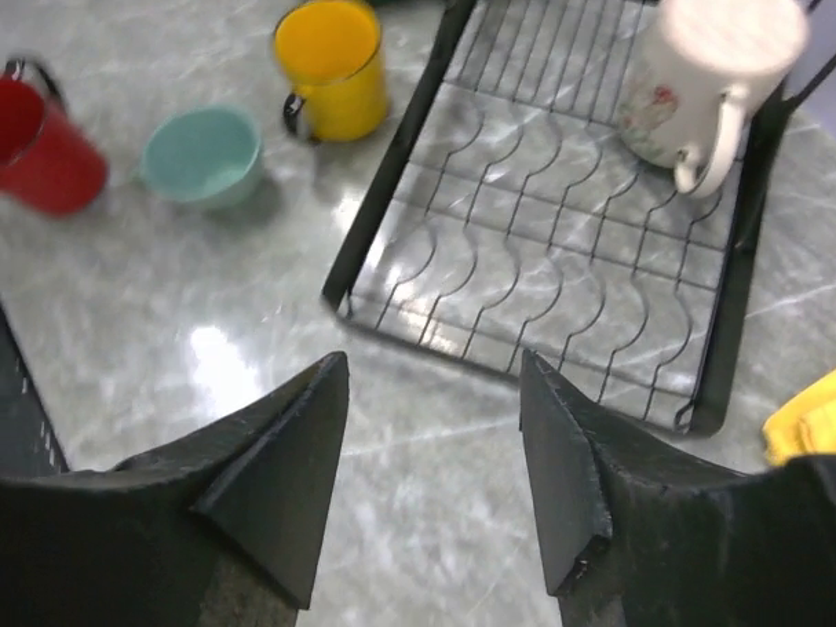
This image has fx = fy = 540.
After mirroring the image top-to-bottom, which would appear higher, the glossy yellow mug at (x=328, y=39) or the teal-glazed mug at (x=200, y=161)?
(A) the glossy yellow mug
(B) the teal-glazed mug
B
If the robot finishes with the glossy yellow mug at (x=328, y=39) and moves on to the teal-glazed mug at (x=200, y=161), is its sideways motion in the image to the left or right?
(A) left
(B) right
A
Shove the teal-glazed mug at (x=200, y=161) toward the glossy yellow mug at (x=328, y=39): does it go right or left in this picture?
(A) left
(B) right
B
Reading the photo as a north-up map, which of the teal-glazed mug at (x=200, y=161) or the glossy yellow mug at (x=328, y=39) would you reach first when walking in from its southern edge?
(A) the glossy yellow mug
(B) the teal-glazed mug
B
